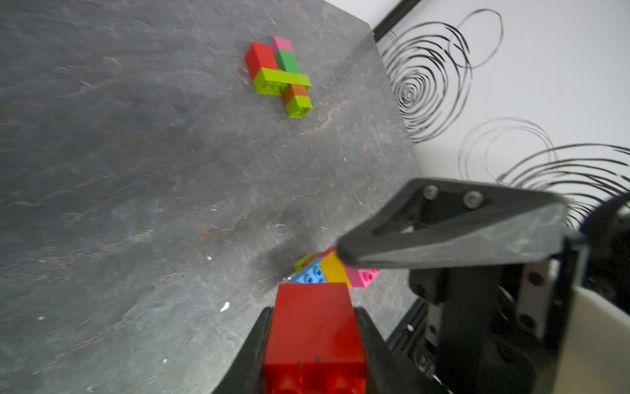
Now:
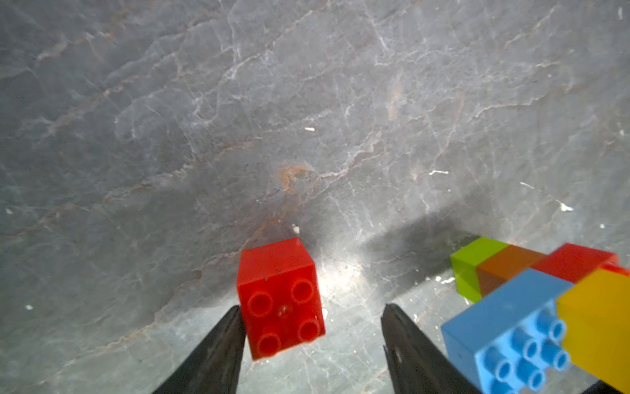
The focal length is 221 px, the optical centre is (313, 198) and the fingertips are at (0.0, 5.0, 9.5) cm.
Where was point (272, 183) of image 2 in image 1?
[195, 235]
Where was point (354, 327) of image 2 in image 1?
[246, 311]
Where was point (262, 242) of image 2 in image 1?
[190, 266]
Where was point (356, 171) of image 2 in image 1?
[239, 227]
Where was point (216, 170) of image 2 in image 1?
[165, 231]
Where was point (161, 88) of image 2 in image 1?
[139, 196]
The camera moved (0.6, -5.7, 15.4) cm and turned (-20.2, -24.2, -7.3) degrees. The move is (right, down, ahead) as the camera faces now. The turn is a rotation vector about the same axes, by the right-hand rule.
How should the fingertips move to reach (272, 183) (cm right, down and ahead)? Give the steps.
In image 1: (195, 235)
Lens distortion: small, but non-square pixels can throw off triangulation
Depth ≈ 12.0 cm
Right of the camera = (x - centre x) * depth / focal length = (272 - 313) * 12.0 / 221 = -2.2 cm
Down from the camera = (y - centre y) * depth / focal length = (183 - 198) * 12.0 / 221 = -0.8 cm
Offset = (right, down, depth) - fingertips = (-2.2, -0.8, 12.0) - (0.0, 5.0, 9.5) = (-2.2, -5.8, 2.5) cm
Between the fingers? no
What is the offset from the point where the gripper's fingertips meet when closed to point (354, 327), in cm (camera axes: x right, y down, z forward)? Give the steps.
In image 1: (246, 311)
Lens distortion: small
Corrected for the turn = (246, 311) rotated by (20.2, 24.2, 7.3) degrees = (337, 219)
Disparity in y = 219 - 327 = -108 px
Pixels from centre = 219 - 198 = 21 px
Depth = (focal length * move down - pixels from centre * move ahead) / disparity = (221 * (-5.7) - 21 * 15.4) / (-108) = (-1259.7 - 323.4) / (-108) = -1583.1 / (-108) = 14.7 cm
Right of the camera ≈ 2.8 cm
Down from the camera ≈ 8.1 cm
Offset = (right, down, depth) - fingertips = (2.8, 8.1, 14.7) - (0.0, 5.0, 9.5) = (2.8, 3.1, 5.2) cm
Between the fingers? no
